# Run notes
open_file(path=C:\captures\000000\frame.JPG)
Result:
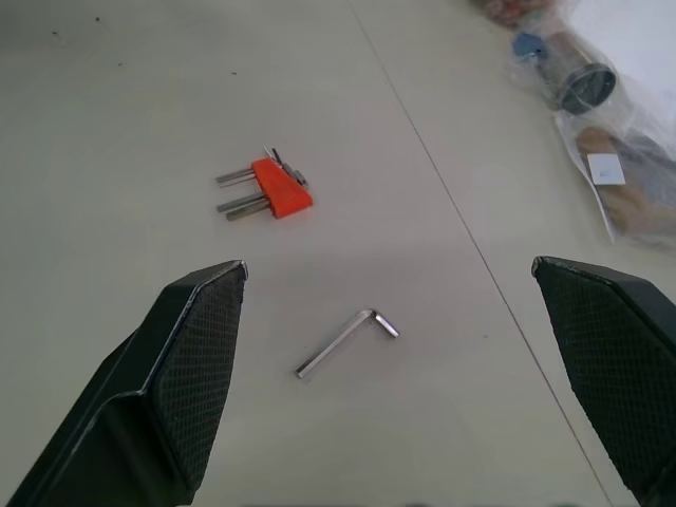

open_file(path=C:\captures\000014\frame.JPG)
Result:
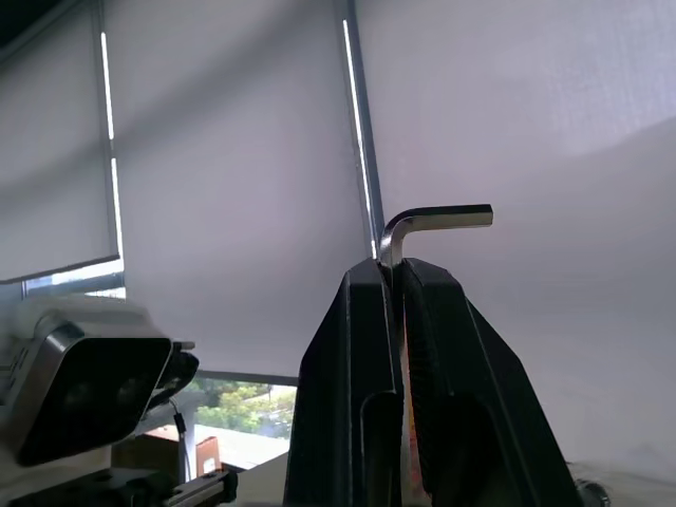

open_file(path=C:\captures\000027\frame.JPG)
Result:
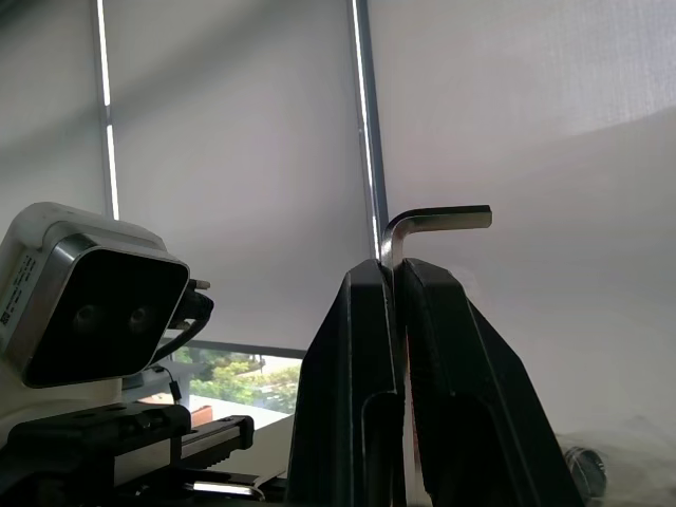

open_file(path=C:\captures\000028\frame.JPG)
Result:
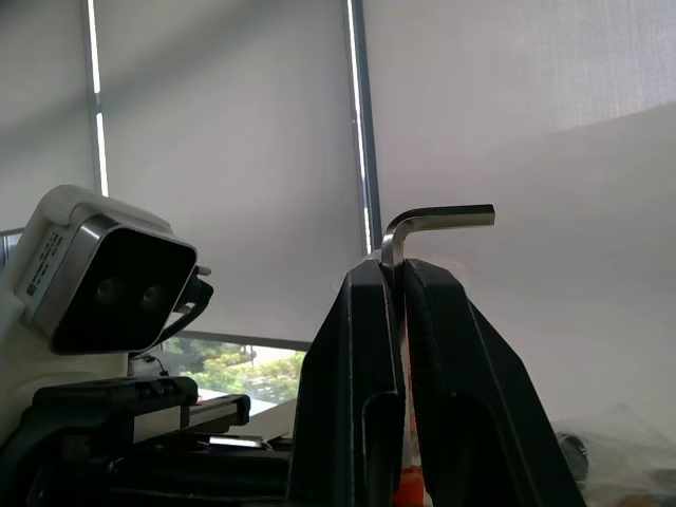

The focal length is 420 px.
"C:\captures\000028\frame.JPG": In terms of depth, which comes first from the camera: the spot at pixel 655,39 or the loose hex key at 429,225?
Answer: The loose hex key at 429,225
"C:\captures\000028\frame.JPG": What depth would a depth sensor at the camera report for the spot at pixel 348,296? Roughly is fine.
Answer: 76 mm
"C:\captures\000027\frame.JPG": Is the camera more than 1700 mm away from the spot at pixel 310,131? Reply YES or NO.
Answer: NO
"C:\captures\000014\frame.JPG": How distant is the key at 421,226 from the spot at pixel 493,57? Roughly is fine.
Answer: 625 mm
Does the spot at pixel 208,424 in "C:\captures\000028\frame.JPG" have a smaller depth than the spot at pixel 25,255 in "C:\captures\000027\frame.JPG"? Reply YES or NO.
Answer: NO
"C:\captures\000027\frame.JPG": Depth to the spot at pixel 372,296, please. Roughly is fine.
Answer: 76 mm
